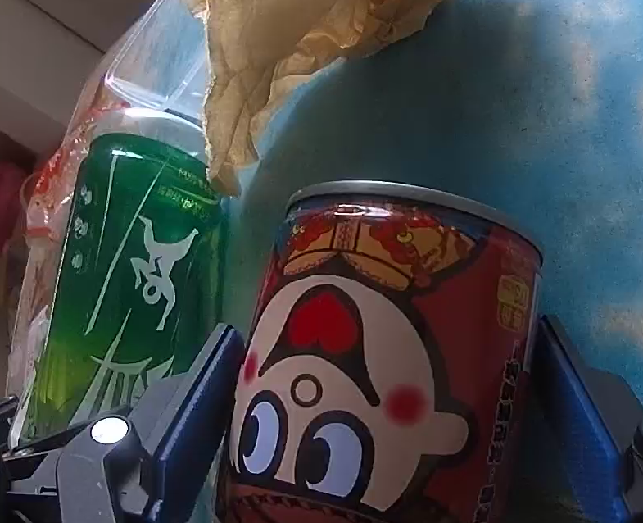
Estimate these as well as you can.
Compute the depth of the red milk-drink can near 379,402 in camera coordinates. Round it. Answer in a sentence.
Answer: The red milk-drink can near 379,402 lies at roughly 8 cm from the camera.
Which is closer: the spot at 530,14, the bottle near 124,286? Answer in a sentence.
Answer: Of the spot at 530,14 and the bottle near 124,286, the shallower in depth is the spot at 530,14.
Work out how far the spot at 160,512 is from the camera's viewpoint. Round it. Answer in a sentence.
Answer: The camera sees the spot at 160,512 at a depth of 7 cm.
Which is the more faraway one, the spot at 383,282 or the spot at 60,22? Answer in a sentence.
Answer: Comparing the spot at 383,282 with the spot at 60,22, the object at greater depth is the spot at 60,22.
